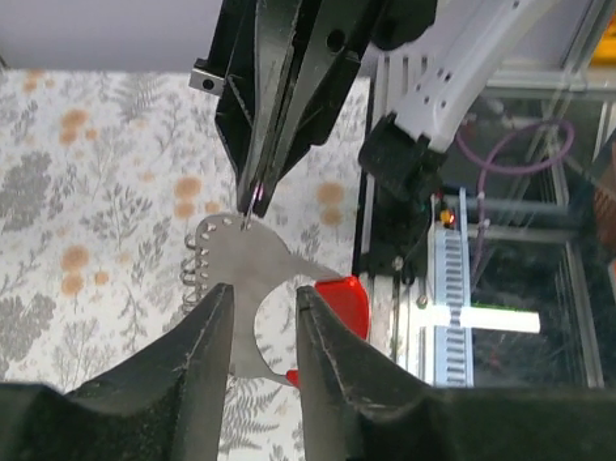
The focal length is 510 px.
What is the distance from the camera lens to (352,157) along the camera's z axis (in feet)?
2.414

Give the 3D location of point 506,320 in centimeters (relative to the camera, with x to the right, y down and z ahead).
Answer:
(22.3, 10.2, 58.9)

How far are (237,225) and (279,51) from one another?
74mm

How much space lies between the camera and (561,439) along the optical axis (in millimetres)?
34

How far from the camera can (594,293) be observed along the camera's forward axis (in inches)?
23.81

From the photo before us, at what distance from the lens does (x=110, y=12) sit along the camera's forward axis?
831 mm

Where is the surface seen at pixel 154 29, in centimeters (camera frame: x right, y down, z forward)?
(-26.2, -34.5, 85.1)

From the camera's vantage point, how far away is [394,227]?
25.46 inches

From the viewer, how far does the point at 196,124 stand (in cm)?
78.9

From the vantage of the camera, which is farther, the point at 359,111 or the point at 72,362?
the point at 359,111

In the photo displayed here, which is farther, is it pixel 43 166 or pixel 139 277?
pixel 43 166

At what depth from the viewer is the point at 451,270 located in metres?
0.627

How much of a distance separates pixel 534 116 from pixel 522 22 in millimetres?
323

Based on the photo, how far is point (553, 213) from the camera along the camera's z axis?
668 mm

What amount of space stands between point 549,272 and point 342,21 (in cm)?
50.8

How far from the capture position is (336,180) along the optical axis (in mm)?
713

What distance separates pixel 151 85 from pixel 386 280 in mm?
526

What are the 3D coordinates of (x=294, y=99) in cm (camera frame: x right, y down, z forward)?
(-0.6, -5.5, 21.3)

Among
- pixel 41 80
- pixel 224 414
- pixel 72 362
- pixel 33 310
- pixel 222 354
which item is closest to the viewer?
pixel 222 354

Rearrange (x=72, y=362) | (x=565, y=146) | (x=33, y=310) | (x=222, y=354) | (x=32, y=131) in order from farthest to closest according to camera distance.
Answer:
(x=32, y=131)
(x=565, y=146)
(x=33, y=310)
(x=72, y=362)
(x=222, y=354)

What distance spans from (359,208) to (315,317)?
576 mm

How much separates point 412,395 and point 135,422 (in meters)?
0.042
